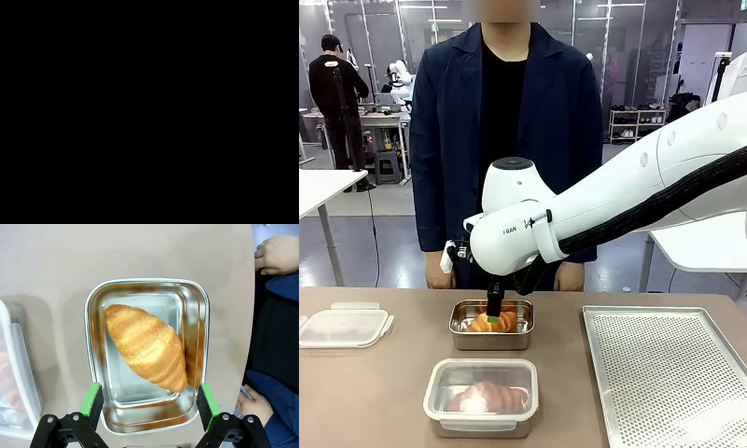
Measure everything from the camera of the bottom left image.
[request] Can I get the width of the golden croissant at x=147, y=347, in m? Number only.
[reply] 0.065
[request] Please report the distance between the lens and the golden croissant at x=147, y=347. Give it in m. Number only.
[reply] 0.177
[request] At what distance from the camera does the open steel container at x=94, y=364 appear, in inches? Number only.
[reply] 6.5
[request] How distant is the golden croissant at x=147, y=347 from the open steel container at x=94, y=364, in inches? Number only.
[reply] 2.3
